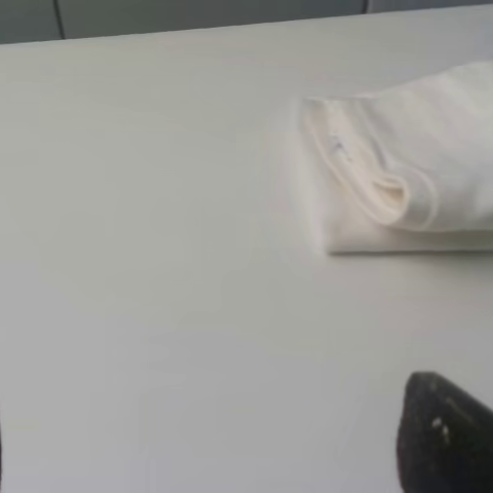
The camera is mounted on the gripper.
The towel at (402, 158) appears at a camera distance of 47.6 cm.
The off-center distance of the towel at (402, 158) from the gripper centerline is 17.0 cm right.
